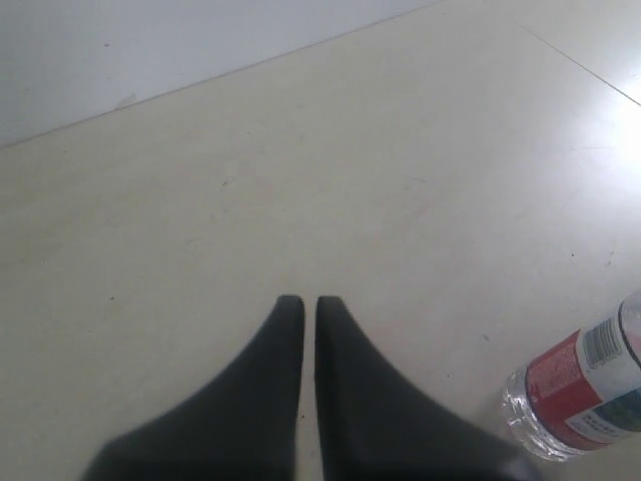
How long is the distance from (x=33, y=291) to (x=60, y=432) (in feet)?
0.317

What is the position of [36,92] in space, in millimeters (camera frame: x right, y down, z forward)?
(-216, -96, 381)

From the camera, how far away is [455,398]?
0.348 metres

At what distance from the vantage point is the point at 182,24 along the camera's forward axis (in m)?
0.435

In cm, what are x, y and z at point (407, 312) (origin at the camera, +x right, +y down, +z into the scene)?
(6.9, 7.3, 38.2)

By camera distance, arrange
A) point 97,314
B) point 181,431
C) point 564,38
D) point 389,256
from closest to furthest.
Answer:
point 181,431 → point 97,314 → point 389,256 → point 564,38

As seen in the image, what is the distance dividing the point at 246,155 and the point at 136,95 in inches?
4.53

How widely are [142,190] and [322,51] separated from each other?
0.292 m

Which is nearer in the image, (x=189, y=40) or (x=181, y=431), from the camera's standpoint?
(x=181, y=431)

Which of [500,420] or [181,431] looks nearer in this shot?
[181,431]

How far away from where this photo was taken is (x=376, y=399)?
0.071 meters

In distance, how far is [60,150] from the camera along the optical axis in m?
0.407

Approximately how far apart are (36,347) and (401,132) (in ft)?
1.237

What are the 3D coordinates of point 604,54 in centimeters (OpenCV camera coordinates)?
(42.5, -24.3, 74.0)

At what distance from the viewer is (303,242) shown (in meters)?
0.402

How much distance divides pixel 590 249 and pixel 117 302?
418 mm

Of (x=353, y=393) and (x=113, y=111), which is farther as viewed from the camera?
(x=113, y=111)

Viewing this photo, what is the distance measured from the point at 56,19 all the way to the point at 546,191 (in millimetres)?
462

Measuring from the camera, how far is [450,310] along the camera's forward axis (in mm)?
393

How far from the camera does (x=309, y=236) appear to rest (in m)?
0.407

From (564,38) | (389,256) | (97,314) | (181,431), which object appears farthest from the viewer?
(564,38)

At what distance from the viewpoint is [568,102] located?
24.80 inches

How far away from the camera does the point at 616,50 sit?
2.484ft
